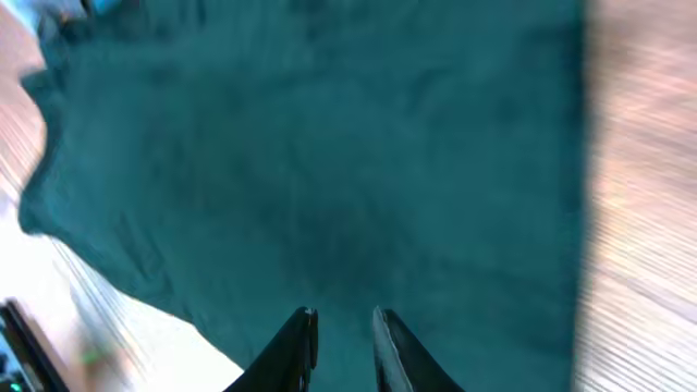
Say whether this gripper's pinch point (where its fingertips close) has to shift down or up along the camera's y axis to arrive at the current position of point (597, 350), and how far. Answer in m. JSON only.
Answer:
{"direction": "down", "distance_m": 0.039}

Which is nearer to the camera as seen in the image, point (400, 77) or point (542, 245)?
point (542, 245)

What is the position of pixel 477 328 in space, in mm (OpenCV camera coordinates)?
(72, 73, 191)

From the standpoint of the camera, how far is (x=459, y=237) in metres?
0.20

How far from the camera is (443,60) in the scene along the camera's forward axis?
20.2 cm

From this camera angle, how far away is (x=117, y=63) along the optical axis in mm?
356

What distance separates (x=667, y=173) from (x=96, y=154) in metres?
0.47

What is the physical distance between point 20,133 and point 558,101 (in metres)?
0.62

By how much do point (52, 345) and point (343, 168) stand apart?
44.7 centimetres

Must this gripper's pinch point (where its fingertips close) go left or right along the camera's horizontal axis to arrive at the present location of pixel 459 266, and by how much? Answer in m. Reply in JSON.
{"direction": "right", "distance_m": 0.064}

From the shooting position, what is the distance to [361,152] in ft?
0.74

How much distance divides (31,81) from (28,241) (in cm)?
20.4

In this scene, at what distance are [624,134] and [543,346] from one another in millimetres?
109

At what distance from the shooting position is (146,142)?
0.33m

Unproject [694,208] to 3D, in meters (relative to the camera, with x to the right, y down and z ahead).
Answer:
(0.150, 0.006, 0.150)

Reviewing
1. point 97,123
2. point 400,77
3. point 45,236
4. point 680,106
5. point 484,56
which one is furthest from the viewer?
point 45,236

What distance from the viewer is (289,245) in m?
0.25

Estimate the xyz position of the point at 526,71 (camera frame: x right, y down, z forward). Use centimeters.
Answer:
(9.4, -6.4, 18.2)

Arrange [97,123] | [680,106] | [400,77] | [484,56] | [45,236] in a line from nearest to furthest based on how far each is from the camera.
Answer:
[680,106] < [484,56] < [400,77] < [97,123] < [45,236]

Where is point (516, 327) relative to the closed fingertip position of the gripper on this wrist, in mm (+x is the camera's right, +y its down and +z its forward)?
(89, 34, 87)

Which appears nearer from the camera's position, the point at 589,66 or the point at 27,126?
the point at 589,66

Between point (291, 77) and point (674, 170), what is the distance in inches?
8.68

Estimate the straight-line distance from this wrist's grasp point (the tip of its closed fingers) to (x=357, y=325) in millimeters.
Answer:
141

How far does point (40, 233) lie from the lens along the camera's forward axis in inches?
17.06

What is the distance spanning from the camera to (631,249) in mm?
160

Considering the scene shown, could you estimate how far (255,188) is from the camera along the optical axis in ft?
0.88

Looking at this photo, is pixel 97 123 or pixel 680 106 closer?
pixel 680 106
